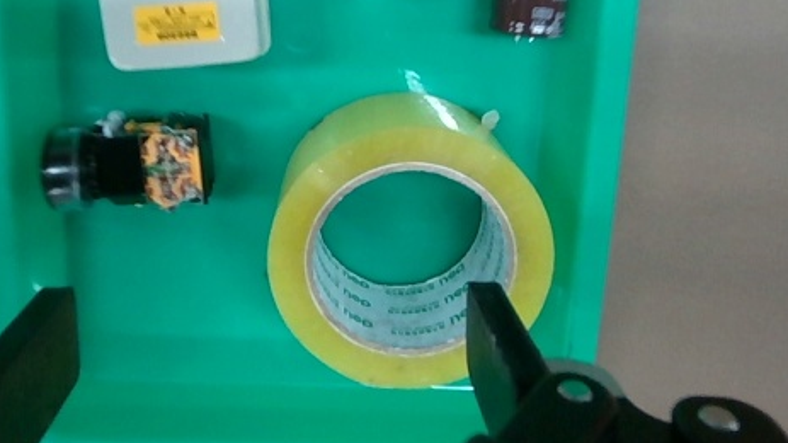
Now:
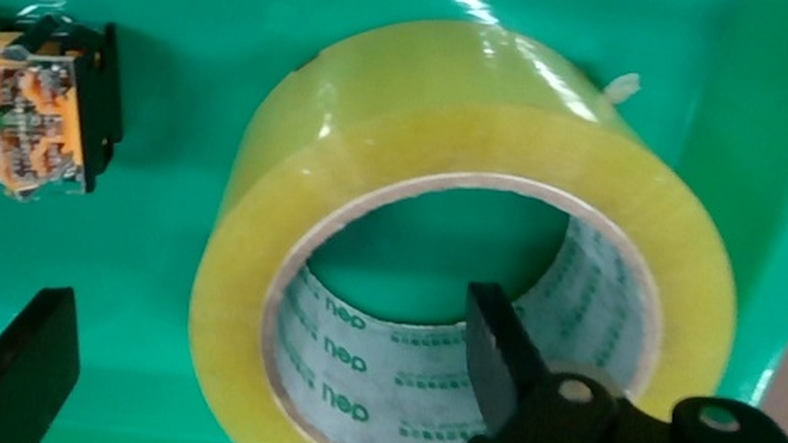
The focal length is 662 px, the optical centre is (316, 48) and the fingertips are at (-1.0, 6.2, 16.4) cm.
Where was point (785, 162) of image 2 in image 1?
[578, 152]
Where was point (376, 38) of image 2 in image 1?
[352, 105]
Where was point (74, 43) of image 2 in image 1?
[190, 124]
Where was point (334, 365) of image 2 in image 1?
[350, 301]
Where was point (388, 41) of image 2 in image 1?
[359, 107]
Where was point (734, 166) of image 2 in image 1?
[561, 159]
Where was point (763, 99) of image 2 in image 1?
[565, 118]
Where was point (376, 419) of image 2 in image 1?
[377, 327]
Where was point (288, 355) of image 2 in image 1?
[322, 286]
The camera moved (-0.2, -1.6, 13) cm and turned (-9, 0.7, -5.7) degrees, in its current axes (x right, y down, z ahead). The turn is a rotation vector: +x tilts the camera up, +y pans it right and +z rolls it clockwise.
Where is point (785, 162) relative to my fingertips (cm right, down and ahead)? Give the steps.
In image 1: (578, 152)
Lens distortion: small
With the camera's turn undone = (578, 152) rotated by (9, -0.7, 5.7) degrees = (559, 72)
Disparity in x = 559 - 785 = -226 px
Pixels from centre = 559 - 316 = 243 px
Depth = (focal length * move right - pixels from centre * move ahead) / disparity = (662 * (-0.2) - 243 * 13) / (-226) = (-132.4 - 3159) / (-226) = -3291.4 / (-226) = 14.6 cm
Right of the camera: about 10.5 cm
Down from the camera: about 2.6 cm
Offset = (right, down, depth) - fingertips = (10.5, 2.6, 14.6) - (-1.0, 6.2, 16.4) = (11.5, -3.6, -1.8) cm
Between the fingers? no
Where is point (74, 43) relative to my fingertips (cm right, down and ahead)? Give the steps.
In image 1: (190, 124)
Lens distortion: small
With the camera's turn undone = (190, 124) rotated by (9, -0.7, 5.7) degrees = (180, 7)
Disparity in x = 180 - 74 = 106 px
Pixels from centre = 180 - 316 = -136 px
Depth = (focal length * move right - pixels from centre * move ahead) / disparity = (662 * (-0.2) - (-136) * 13) / 106 = (-132.4 - (-1768)) / 106 = 1635.6 / 106 = 15.4 cm
Right of the camera = (x - centre x) * depth / focal length = (74 - 316) * 15.4 / 662 = -5.6 cm
Down from the camera = (y - centre y) * depth / focal length = (43 - 48) * 15.4 / 662 = -0.1 cm
Offset = (right, down, depth) - fingertips = (-5.6, -0.1, 15.4) - (-1.0, 6.2, 16.4) = (-4.6, -6.3, -1.0) cm
Between the fingers? no
